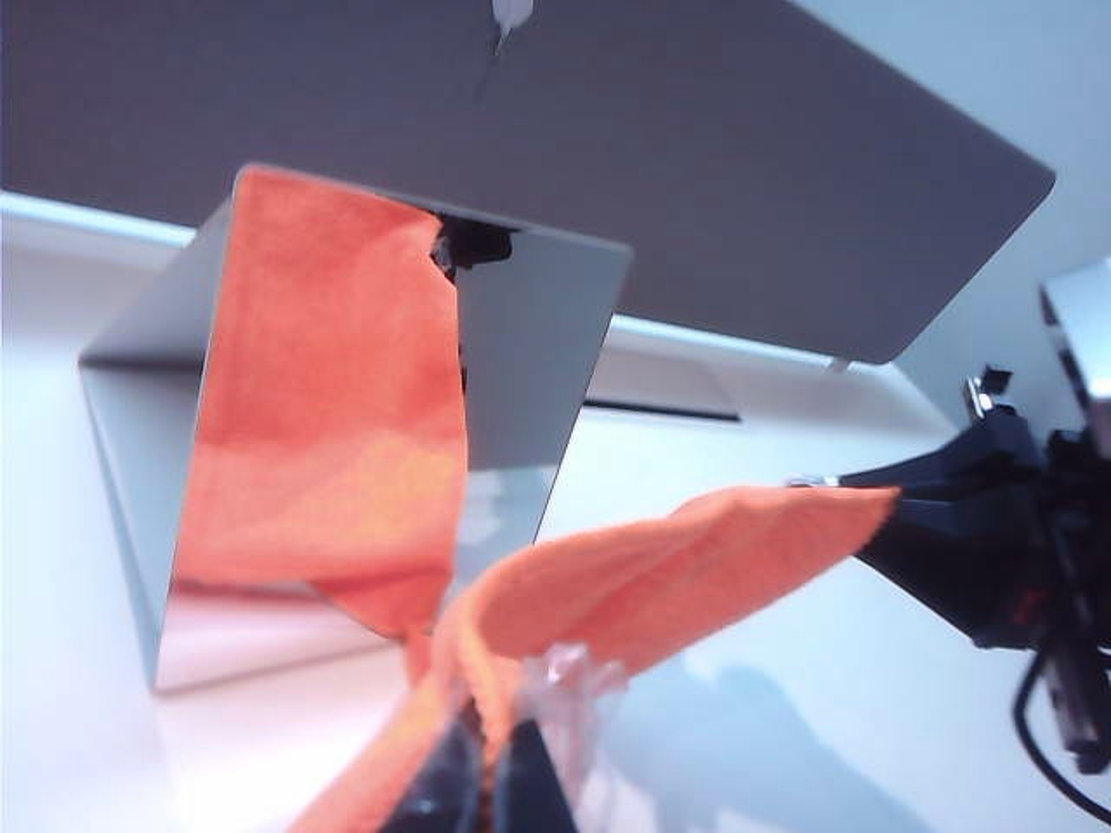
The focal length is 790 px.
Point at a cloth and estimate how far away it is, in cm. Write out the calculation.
Position in the image: (330, 464)
Edges: (204, 395), (465, 437)
Size in the image = sqrt((465 - 204)**2 + (437 - 395)**2) = 264 px
Physical size ~ 11.7 cm
Distance = focal length * physical size / size in the image = 790 * 11.7 / 264 = 35.0 cm
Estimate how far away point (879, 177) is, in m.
0.840
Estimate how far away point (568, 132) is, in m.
0.647
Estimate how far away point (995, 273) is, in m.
1.113
